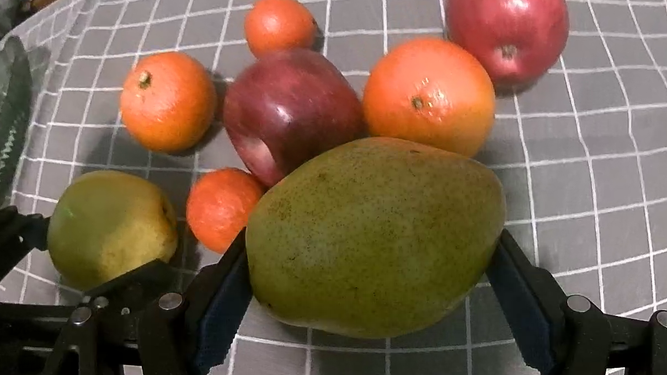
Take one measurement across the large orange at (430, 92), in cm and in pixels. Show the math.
Real size ≈ 6.1 cm
Endpoints: (368, 78), (494, 107)
Apparent size = √((494 − 368)² + (107 − 78)²) = 129 px
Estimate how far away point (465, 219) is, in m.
0.09
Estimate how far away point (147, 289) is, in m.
0.12
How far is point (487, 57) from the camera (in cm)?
16.3
